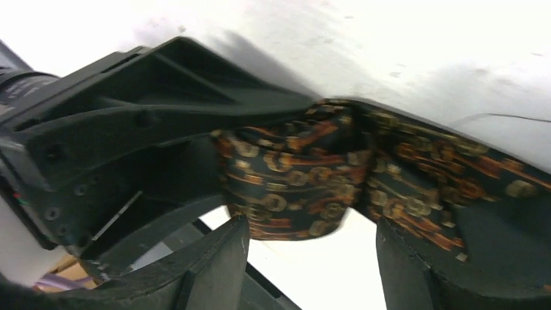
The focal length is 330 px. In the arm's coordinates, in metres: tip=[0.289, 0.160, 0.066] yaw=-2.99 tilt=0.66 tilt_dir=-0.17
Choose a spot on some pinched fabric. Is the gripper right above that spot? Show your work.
Pinched fabric: pixel (357, 157)
Going straight down, the gripper lands at: (335, 200)
Offset right in the picture: about 0.004 m
Offset up in the picture: about 0.022 m
Picture right, in the arm's axes = (cos(yaw), sin(yaw)) = (cos(-2.99), sin(-2.99)) = (-0.989, -0.151)
Picture up, in the arm's axes = (-sin(yaw), cos(yaw)) = (0.151, -0.989)
Move = offset right * picture right + offset up * picture up = 0.004 * (-0.989, -0.151) + 0.022 * (0.151, -0.989) = (-0.001, -0.022) m
Target = tip + move = (0.289, 0.160) + (-0.001, -0.022) = (0.288, 0.138) m
Distance to move = sqrt((-0.001)^2 + (-0.022)^2) = 0.022 m
Lined up (within 0.02 m)? 0.022 >= 0.02, so no
